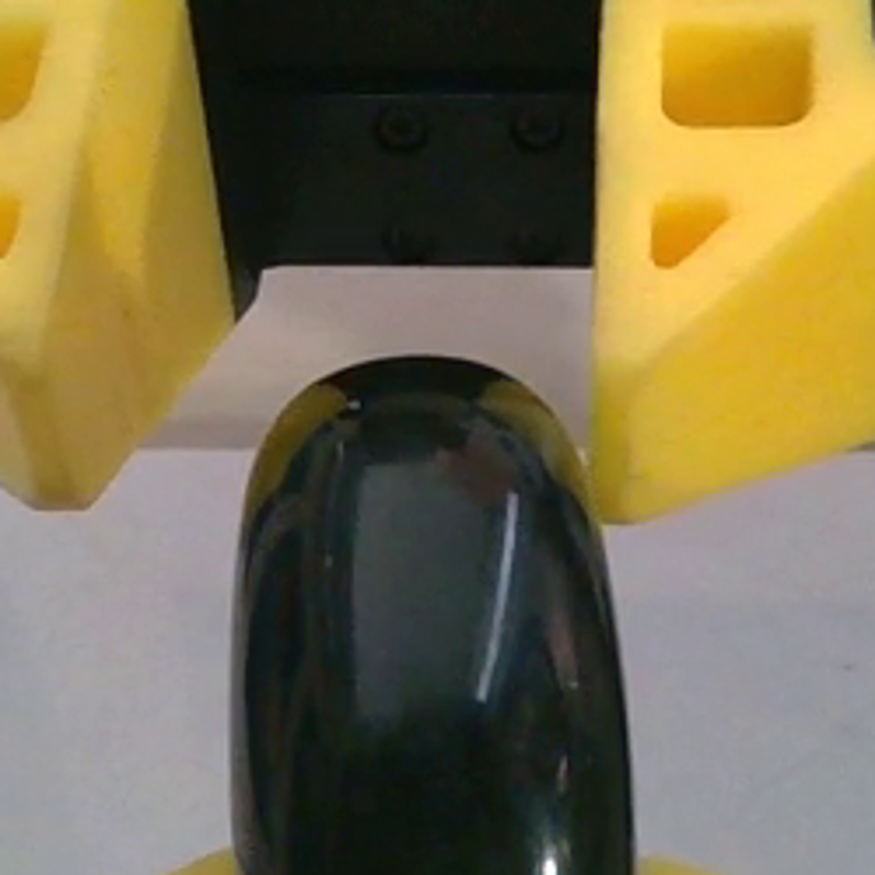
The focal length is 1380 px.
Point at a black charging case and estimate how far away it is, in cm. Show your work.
Position in the image: (432, 824)
Endpoints: (231, 799), (633, 782)
Apparent span = sqrt((633 - 231)^2 + (799 - 782)^2) = 402 px
True span ≈ 1.9 cm
Depth = focal length * true span / apparent span = 1380 * 1.9 / 402 = 6.5 cm
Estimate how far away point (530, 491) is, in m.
0.07
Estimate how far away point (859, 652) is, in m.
0.50
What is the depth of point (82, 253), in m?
0.10
